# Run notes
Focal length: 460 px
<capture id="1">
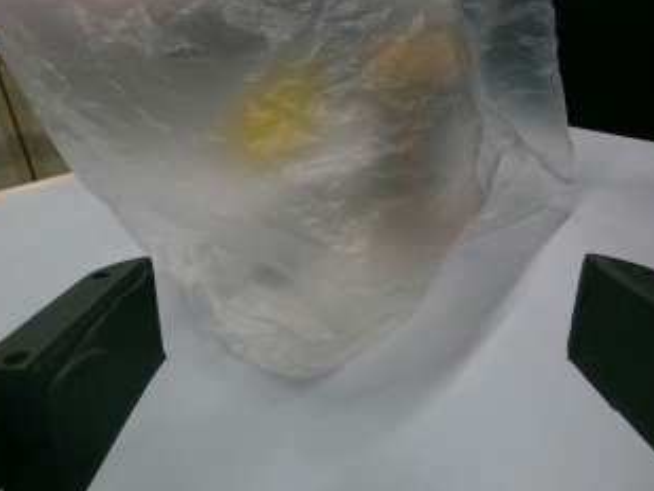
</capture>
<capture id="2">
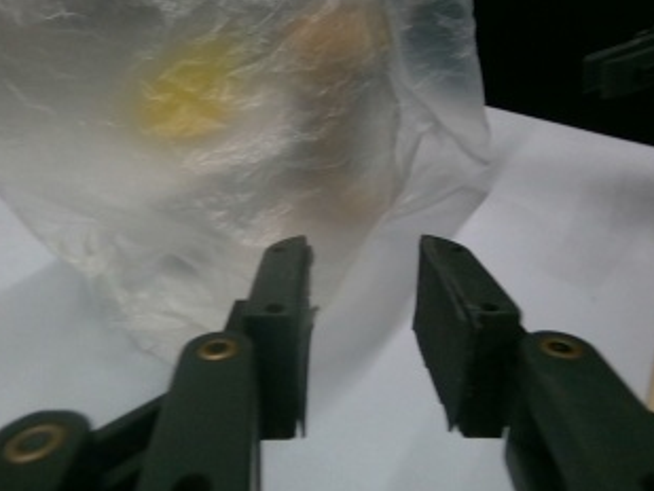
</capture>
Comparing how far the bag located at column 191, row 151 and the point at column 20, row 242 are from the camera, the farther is the point at column 20, row 242.
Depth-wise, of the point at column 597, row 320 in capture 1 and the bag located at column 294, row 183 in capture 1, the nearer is the point at column 597, row 320 in capture 1.
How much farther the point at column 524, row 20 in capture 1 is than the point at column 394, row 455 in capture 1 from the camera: 0.133 metres.
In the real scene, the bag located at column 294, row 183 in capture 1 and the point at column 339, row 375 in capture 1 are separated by 0.096 metres, point to point.
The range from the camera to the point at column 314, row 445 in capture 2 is 0.184 metres.
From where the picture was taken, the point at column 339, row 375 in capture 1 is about 0.220 metres away.
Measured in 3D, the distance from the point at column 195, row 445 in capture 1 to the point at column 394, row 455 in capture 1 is 0.081 metres.
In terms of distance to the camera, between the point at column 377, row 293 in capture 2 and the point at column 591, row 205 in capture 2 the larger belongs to the point at column 591, row 205 in capture 2.
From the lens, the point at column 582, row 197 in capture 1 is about 0.396 metres away.
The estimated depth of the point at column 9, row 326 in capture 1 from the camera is 0.246 metres.
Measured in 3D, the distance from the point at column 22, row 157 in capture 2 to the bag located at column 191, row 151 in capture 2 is 0.066 metres.
